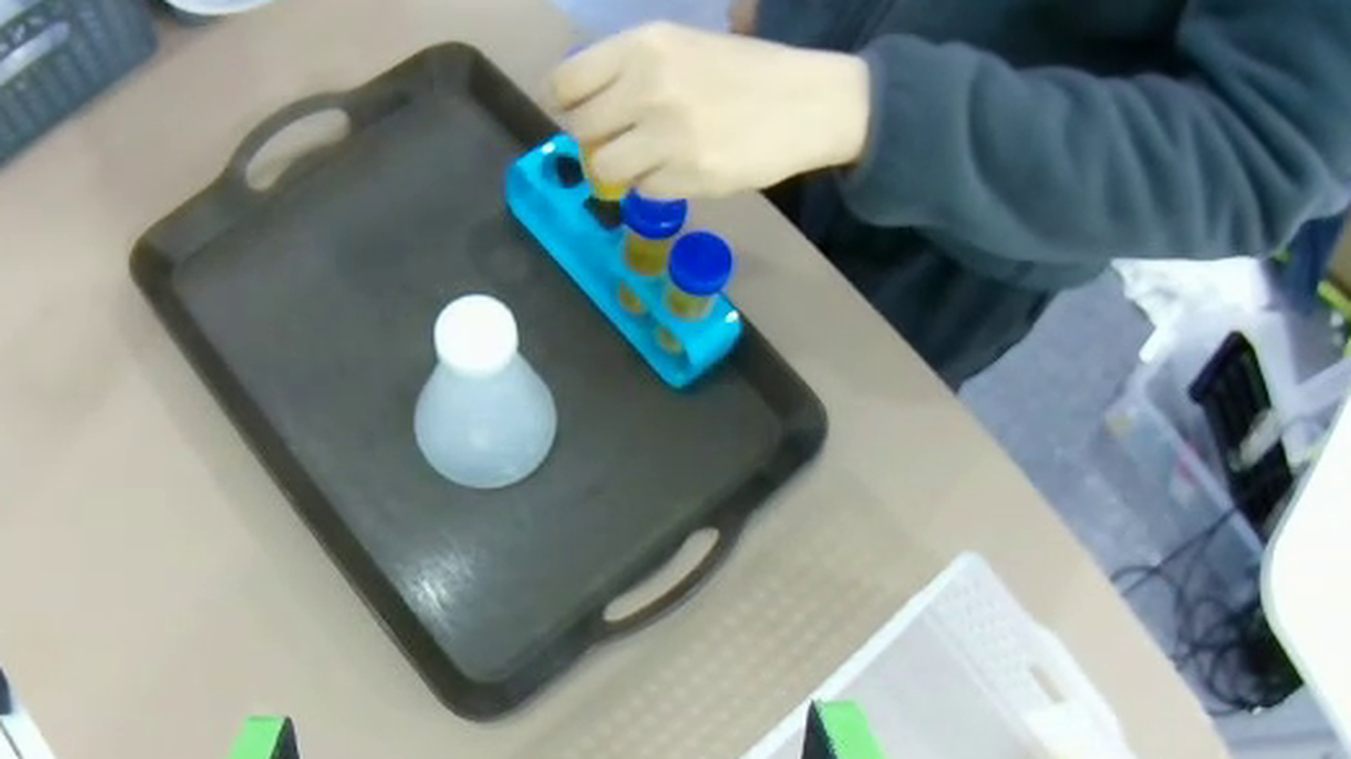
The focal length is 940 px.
Input: Using the tray @ [298, 290] as the anchor, which vertical direction in the image is the translucent white conical flask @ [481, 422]? Answer up or down. Return JSON.
Output: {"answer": "down"}
Input: Is the translucent white conical flask wider than 0.039 metres across? Return JSON.
Output: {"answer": true}
Input: Which way should someone move the tray @ [298, 290] so it appears centred left-to-right in the photo, with the camera unchanged? Return JSON.
Output: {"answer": "right"}
